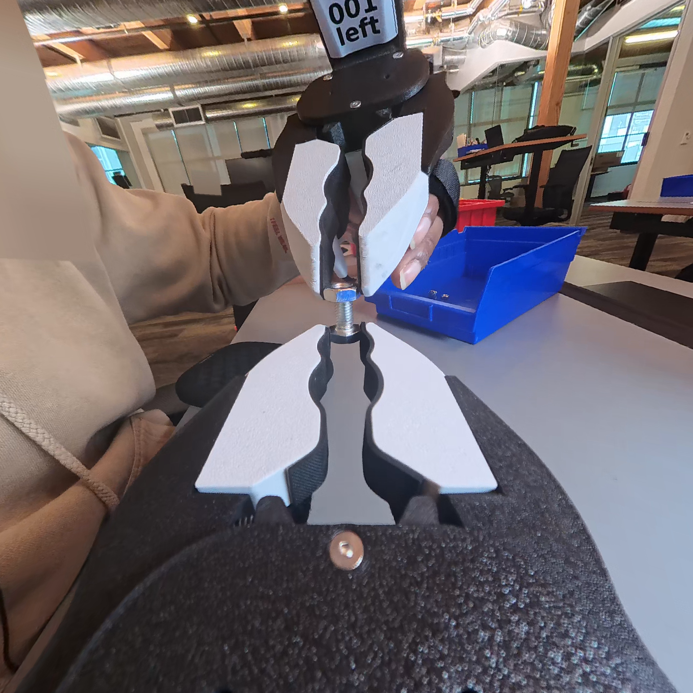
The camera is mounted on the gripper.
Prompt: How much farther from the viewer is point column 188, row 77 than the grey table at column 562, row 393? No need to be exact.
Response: about 3.96 m

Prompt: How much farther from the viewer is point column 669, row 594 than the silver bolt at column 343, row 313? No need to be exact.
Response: about 0.02 m

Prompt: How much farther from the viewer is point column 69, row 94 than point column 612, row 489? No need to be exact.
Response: about 3.89 m

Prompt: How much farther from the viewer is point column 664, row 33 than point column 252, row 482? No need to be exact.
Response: about 3.58 m

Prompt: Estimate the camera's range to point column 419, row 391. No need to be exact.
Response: about 0.09 m

